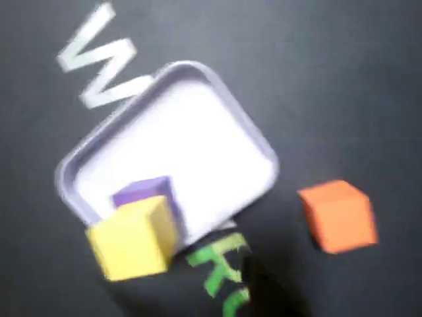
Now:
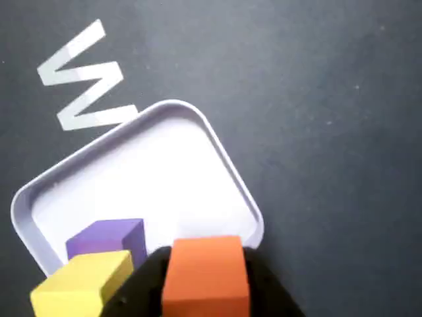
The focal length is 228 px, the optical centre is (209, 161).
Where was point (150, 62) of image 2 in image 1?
[156, 32]
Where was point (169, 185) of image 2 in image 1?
[189, 143]
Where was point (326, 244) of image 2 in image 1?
[338, 176]
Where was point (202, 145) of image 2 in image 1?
[213, 102]
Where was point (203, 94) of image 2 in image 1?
[207, 53]
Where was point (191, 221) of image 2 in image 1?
[212, 173]
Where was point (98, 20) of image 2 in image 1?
[106, 4]
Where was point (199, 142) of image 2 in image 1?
[209, 100]
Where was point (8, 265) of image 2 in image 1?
[60, 233]
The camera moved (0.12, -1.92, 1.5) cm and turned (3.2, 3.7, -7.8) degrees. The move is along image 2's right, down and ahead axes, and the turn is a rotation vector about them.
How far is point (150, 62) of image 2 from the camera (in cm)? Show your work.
In image 1: (156, 32)
Lens distortion: small
With the camera's turn undone = (156, 32) rotated by (-3.2, -3.7, 7.8) degrees = (159, 40)
Disparity in y = 40 - 62 = -22 px
Pixels from centre = 40 - 161 = -121 px
Depth = (focal length * move down - pixels from centre * move ahead) / disparity = (228 * (-1.92) - (-121) * 1.5) / (-22) = (-437.76 - (-181.5)) / (-22) = -256.26 / (-22) = 11.6 cm
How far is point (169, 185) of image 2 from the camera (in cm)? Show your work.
In image 1: (189, 143)
Lens distortion: small
With the camera's turn undone = (189, 143) rotated by (-3.2, -3.7, 7.8) degrees = (176, 152)
Disparity in y = 152 - 185 = -33 px
Pixels from centre = 152 - 161 = -9 px
Depth = (focal length * move down - pixels from centre * move ahead) / disparity = (228 * (-1.92) - (-9) * 1.5) / (-33) = (-437.76 - (-13.5)) / (-33) = -424.26 / (-33) = 12.9 cm
